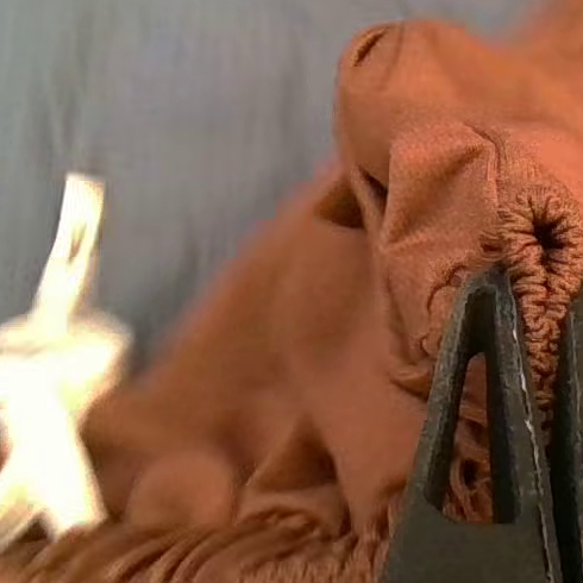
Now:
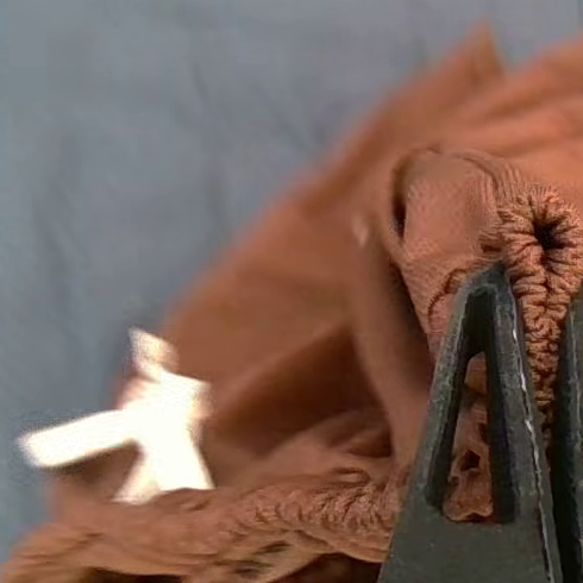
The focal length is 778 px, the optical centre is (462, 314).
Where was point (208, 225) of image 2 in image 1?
[282, 139]
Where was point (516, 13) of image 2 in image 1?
out of view
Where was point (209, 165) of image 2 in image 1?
[289, 52]
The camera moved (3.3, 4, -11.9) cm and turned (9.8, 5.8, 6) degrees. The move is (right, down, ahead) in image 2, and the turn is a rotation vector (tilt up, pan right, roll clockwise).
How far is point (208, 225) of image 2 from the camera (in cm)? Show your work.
In image 1: (282, 139)
Lens distortion: small
Corrected for the turn = (282, 139) rotated by (-9.8, -5.8, -6) degrees = (191, 296)
Parallax in y = 296 - 225 = 71 px
Pixels from centre = 296 - 314 = -18 px
Depth = (focal length × move down - pixels from centre × move ahead) / parallax = (778 × 4 - (-18) × (-11.9)) / 71 = (3112 - 214.2) / 71 = 2897.8 / 71 = 40.8 cm
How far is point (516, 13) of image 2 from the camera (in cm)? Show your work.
In image 1: out of view, so can't triangulate
Estimated depth ≈ 52.4 cm
